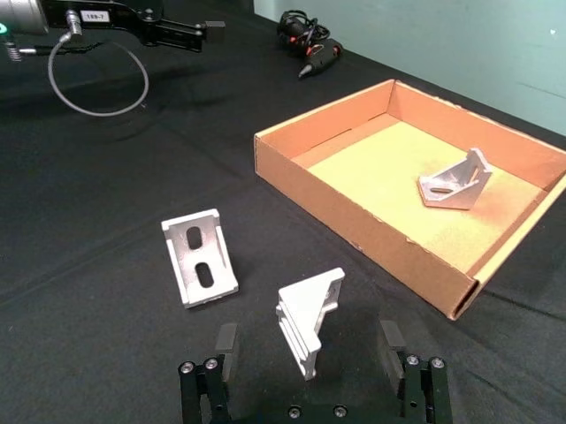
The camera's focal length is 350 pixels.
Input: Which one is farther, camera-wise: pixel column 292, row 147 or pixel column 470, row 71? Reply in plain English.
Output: Of pixel column 292, row 147 and pixel column 470, row 71, the more distant from the viewpoint is pixel column 470, row 71.
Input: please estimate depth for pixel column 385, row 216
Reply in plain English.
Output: The depth of pixel column 385, row 216 is 285 mm.
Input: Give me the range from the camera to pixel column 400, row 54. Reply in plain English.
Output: From the lens, pixel column 400, row 54 is about 791 mm away.
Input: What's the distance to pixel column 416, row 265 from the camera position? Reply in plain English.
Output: In this image, the depth of pixel column 416, row 265 is roughly 221 mm.
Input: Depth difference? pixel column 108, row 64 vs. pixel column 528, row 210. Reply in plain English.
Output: The difference in camera distance, pixel column 108, row 64 minus pixel column 528, row 210, is 170 mm.
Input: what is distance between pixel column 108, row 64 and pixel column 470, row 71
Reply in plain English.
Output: The distance from pixel column 108, row 64 to pixel column 470, row 71 is 657 mm.
